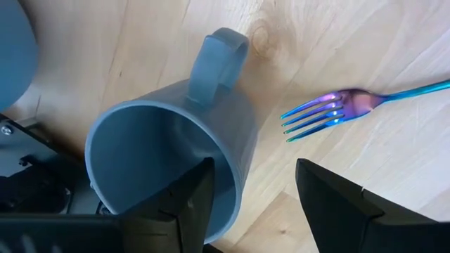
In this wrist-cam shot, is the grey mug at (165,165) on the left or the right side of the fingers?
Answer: From what I can see, left.
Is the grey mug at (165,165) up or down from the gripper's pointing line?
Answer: Move down.
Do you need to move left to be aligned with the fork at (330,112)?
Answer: No.
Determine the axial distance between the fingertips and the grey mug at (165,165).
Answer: 6.0 centimeters along the approach axis.
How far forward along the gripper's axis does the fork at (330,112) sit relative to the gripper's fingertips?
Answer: Approx. 5.9 centimeters.
